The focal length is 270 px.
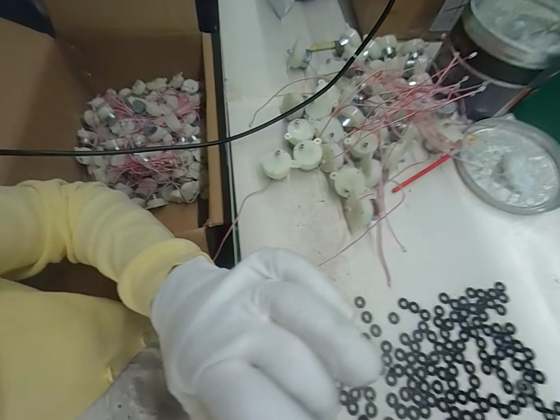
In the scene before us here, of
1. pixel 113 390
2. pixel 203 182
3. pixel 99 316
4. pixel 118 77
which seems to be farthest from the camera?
pixel 118 77

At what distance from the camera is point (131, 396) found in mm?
240

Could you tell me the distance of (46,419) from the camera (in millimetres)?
172

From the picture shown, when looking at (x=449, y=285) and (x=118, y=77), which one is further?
(x=118, y=77)

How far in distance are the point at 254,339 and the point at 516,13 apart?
0.488 m

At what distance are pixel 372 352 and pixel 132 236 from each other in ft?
0.721

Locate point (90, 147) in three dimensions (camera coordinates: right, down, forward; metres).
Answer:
(-0.377, -0.125, 0.527)

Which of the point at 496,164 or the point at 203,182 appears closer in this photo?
the point at 496,164

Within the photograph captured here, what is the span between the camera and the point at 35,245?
0.762 ft

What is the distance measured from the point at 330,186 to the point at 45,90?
656 mm

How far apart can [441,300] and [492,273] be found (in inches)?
2.57

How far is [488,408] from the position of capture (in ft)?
0.765

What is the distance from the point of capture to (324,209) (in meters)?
0.302

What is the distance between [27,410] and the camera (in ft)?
0.546

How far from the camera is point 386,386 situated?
23.8cm

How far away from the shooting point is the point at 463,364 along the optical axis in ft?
0.806

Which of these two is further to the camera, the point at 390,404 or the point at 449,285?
the point at 449,285

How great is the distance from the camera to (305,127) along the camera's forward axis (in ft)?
1.020

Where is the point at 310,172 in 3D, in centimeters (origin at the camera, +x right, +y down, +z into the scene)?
(3.6, -4.5, 31.7)

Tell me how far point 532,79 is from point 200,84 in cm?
56.7

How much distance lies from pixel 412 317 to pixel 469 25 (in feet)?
1.126

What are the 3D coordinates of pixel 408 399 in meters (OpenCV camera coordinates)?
(0.110, 0.162, 0.234)

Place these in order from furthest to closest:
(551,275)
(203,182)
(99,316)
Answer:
(203,182), (551,275), (99,316)
